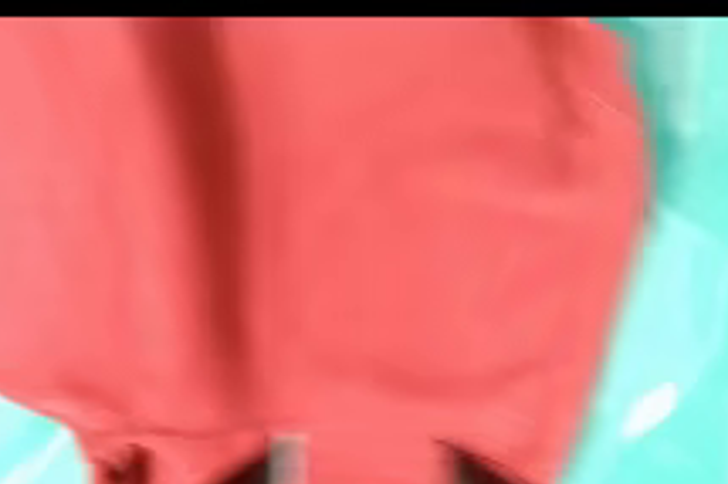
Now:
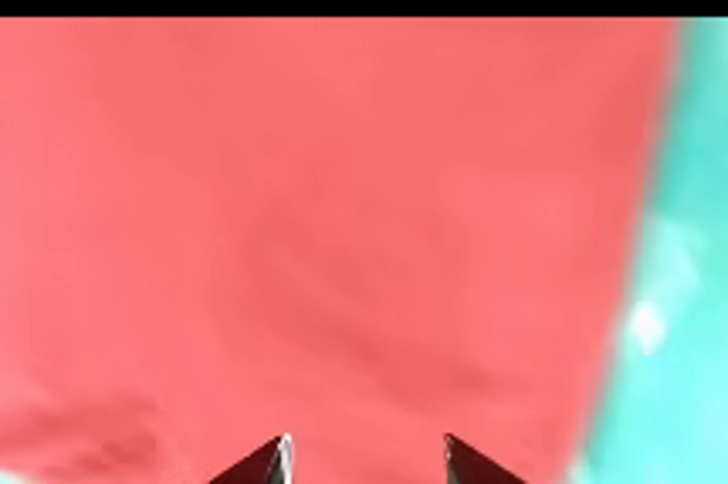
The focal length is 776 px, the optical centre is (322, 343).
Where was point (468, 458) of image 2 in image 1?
on the gripper
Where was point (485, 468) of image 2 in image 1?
on the gripper
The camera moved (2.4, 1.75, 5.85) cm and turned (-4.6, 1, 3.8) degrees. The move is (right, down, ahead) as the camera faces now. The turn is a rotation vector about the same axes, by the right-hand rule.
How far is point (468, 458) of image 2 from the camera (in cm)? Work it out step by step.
Match in image 1: it moves with the camera, so can't triangulate
Depth ≈ 15.0 cm
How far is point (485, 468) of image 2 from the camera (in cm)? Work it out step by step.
Match in image 1: it moves with the camera, so can't triangulate
Depth ≈ 14.3 cm
